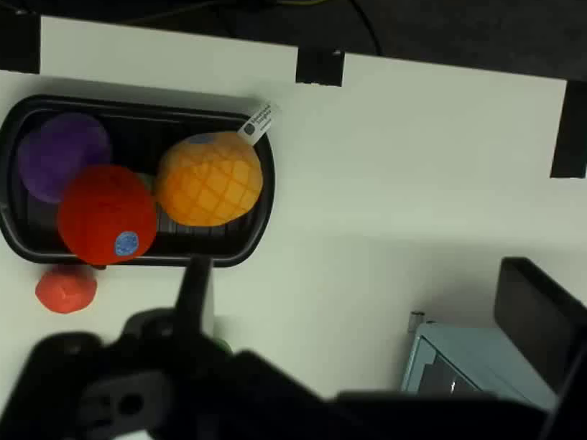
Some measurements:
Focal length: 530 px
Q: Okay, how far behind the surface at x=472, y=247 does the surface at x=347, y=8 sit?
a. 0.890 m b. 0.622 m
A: b.
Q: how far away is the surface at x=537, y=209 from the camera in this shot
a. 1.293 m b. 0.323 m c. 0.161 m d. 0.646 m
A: d.
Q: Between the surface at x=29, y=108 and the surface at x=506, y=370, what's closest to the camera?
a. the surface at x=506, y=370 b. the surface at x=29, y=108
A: b.
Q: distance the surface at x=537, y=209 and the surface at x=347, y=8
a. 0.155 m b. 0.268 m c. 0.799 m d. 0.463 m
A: c.
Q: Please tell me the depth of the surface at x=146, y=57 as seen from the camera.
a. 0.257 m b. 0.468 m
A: b.
